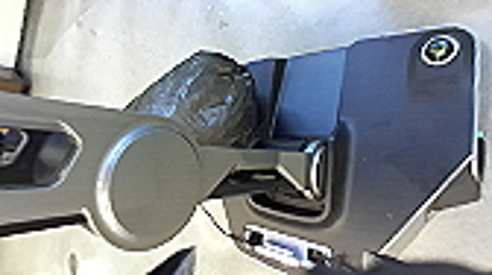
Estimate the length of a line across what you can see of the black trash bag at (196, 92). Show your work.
Actual span ~ 22.5 cm
Edges: (163, 77), (256, 120)
Span in the image = sqrt((256 - 163)**2 + (120 - 77)**2) = 102 px
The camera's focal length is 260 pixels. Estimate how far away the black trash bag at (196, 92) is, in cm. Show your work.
Depth = focal length * actual span / span in the image = 260 * 22.5 / 102 = 57.4 cm
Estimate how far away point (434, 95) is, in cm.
47.8
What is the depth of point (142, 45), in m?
1.576
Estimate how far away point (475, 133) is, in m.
0.431
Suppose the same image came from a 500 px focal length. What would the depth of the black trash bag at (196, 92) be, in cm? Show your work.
Depth = focal length * actual span / span in the image = 500 * 22.5 / 102 = 110.3 cm
